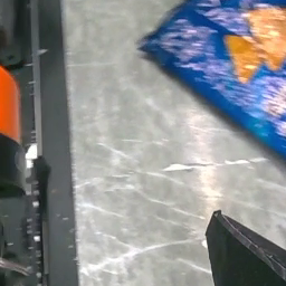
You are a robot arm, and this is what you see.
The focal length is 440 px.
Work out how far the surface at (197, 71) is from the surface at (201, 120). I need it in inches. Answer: About 2.1 inches, straight-line.
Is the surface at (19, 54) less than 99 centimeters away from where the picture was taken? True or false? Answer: True
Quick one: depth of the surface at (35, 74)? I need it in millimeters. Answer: Somewhere near 534 millimeters.
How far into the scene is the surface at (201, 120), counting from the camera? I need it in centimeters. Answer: I'd estimate 50.4 centimeters.
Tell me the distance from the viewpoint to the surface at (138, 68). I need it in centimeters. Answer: Around 53.0 centimeters.
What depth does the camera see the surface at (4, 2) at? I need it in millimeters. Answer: Looks like 157 millimeters.
